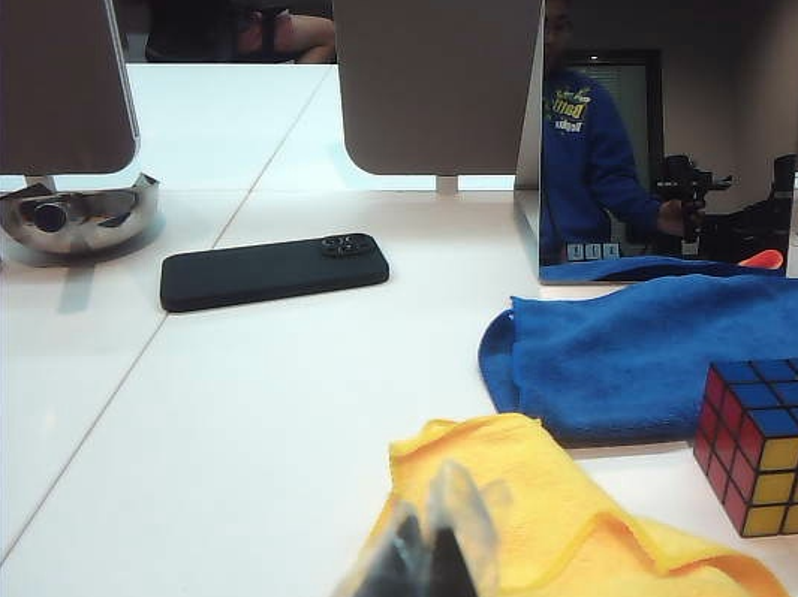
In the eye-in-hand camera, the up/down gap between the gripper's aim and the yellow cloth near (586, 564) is 145 mm down.
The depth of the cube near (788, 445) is 286 mm.
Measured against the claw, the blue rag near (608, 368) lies right.
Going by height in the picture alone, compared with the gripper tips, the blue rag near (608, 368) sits higher.
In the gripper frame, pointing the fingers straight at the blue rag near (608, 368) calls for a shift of 77 mm to the right and 167 mm down.
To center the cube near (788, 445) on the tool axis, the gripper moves 132 mm to the right and 122 mm down.
